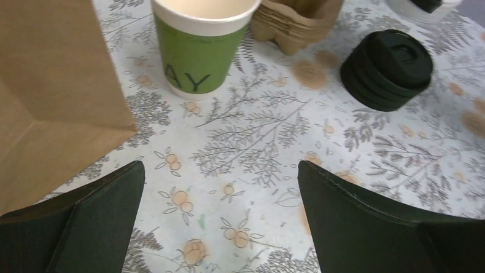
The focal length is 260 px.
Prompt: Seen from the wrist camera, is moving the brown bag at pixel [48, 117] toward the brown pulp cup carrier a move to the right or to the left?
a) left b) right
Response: b) right

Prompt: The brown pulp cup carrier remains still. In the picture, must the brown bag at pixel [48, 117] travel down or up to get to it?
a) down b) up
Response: b) up

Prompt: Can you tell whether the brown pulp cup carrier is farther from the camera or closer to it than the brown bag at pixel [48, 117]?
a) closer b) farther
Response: b) farther

